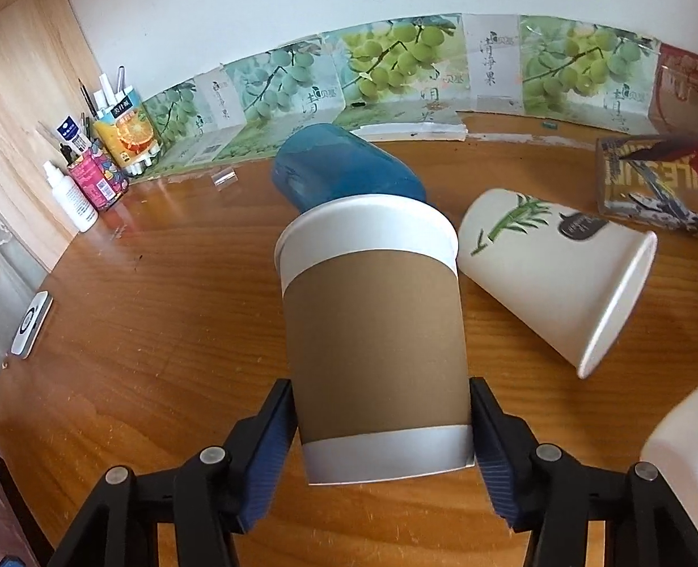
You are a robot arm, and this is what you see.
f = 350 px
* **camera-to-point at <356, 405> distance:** 8.8 centimetres
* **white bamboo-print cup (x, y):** <552, 271>
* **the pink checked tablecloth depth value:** pink checked tablecloth not visible
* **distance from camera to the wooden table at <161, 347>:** 22.9 centimetres
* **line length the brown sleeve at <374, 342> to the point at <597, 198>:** 19.7 centimetres
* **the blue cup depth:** 19.6 centimetres
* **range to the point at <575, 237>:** 11.4 centimetres
